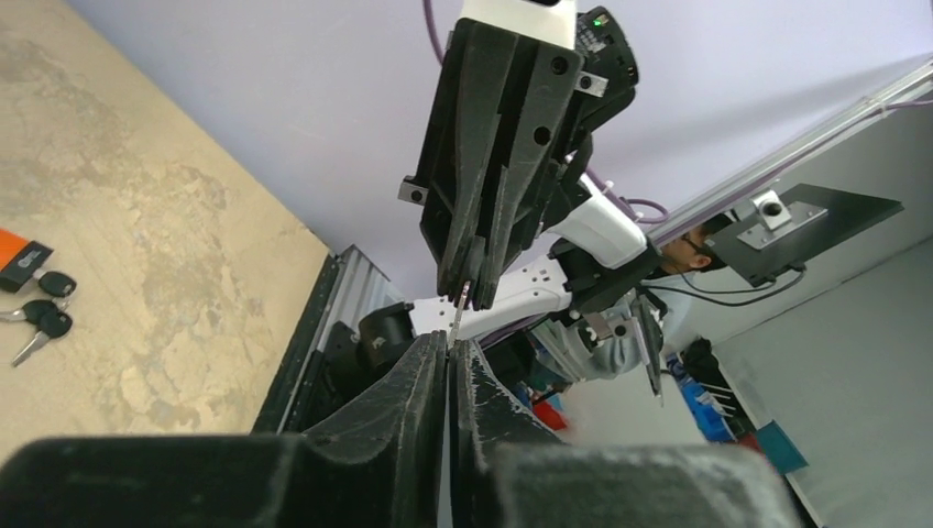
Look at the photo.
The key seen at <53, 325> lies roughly 16 inches from the fingertips.
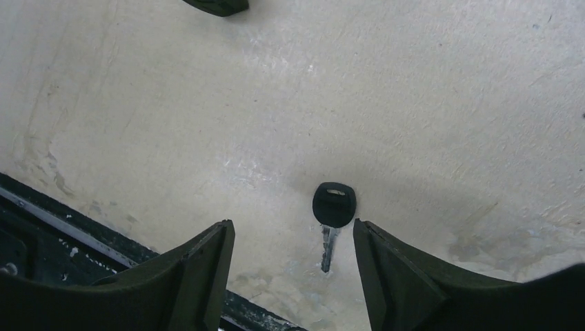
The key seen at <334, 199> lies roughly 2 inches from the fingertips.
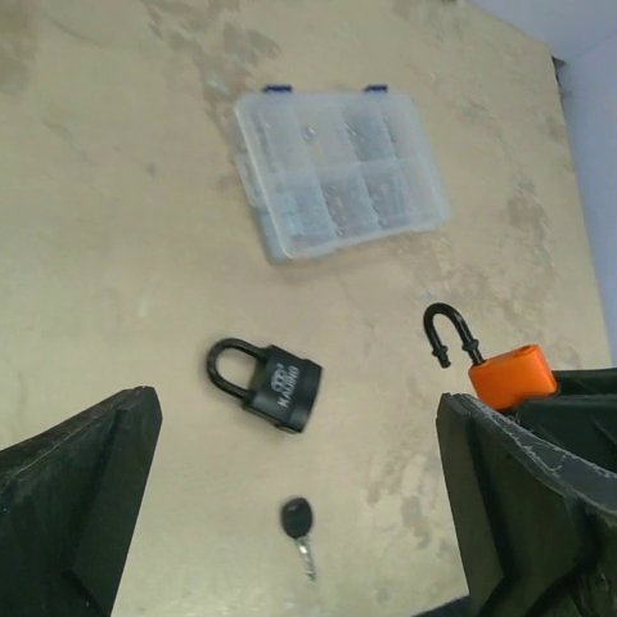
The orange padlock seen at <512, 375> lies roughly 8 inches from the fingertips.
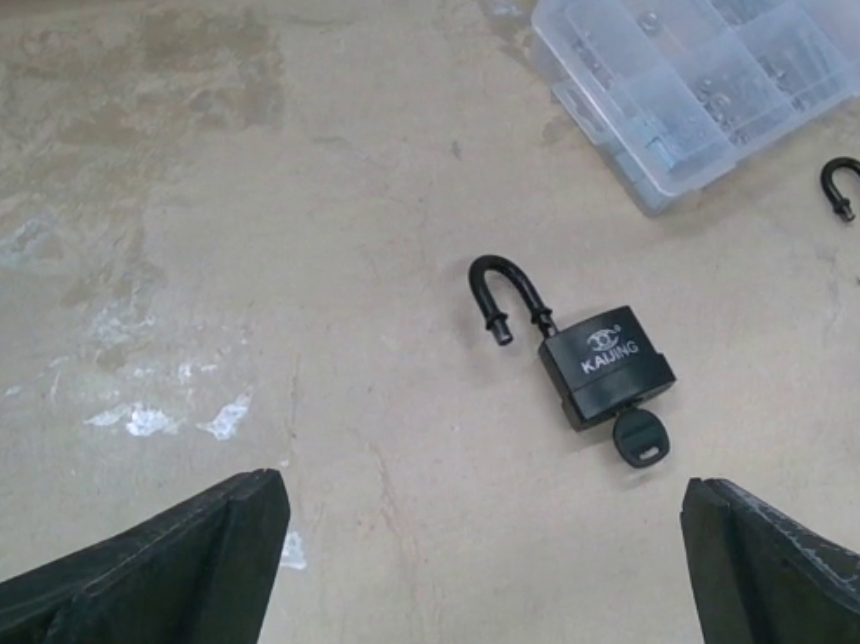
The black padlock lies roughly 9 inches from the fingertips.
